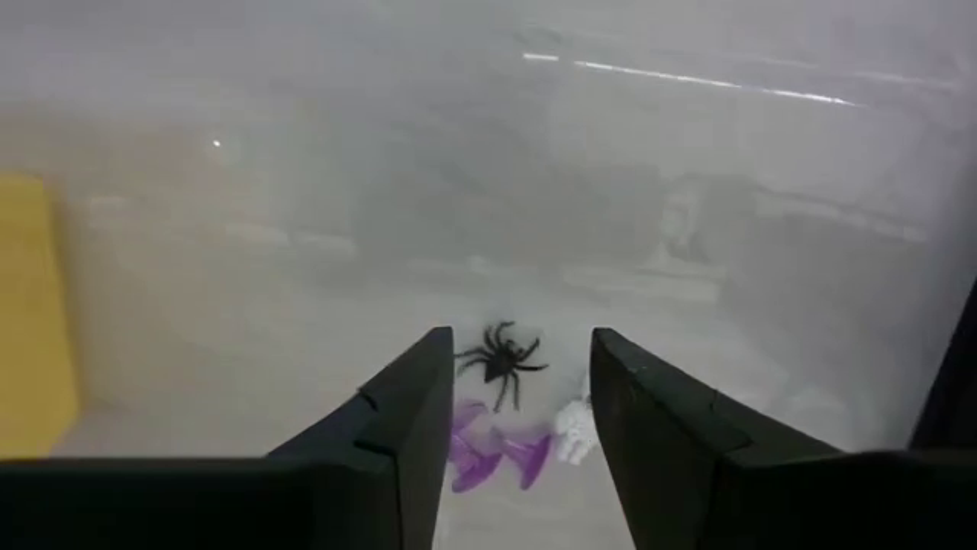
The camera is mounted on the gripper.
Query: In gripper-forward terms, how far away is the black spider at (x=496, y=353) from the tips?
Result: 6.2 centimetres forward.
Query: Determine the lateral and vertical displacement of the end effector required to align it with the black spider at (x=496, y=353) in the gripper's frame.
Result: 0.6 centimetres left; 3.4 centimetres down.
